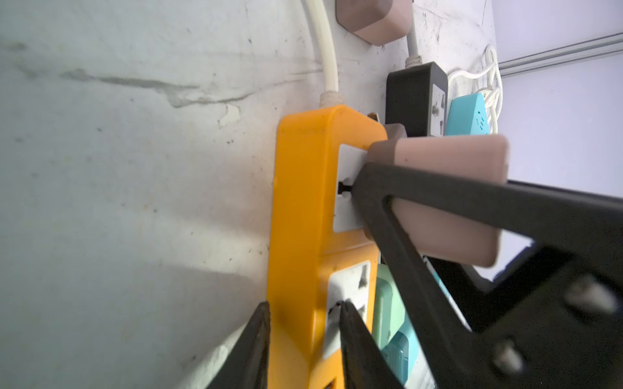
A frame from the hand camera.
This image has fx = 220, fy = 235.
Who's farther from the camera here, the point at (177, 177) or the point at (264, 136)?
[A] the point at (177, 177)
[B] the point at (264, 136)
Answer: [B] the point at (264, 136)
From the viewpoint of this shot, is the point at (193, 312) under 60mm away?
[A] No
[B] Yes
Answer: [A] No
What's the z-distance of the point at (155, 256) from the camera?
[A] 72mm
[B] 104mm
Answer: [A] 72mm
i need the depth for the point at (303, 199)
[A] 89mm
[B] 58mm
Answer: [A] 89mm
Length of the straight line joining the point at (264, 136) and the point at (422, 308)?
[A] 47mm
[B] 84mm
[C] 266mm
[D] 149mm
Answer: [B] 84mm
What depth would a depth sensor at the camera report for the point at (143, 27)?
[A] 100mm
[B] 66mm
[C] 43mm
Answer: [B] 66mm
In three-dimensional space, how far apart are the point at (303, 199) and the point at (177, 177)?
[A] 10mm
[B] 96mm
[C] 46mm
[D] 22mm
Answer: [C] 46mm
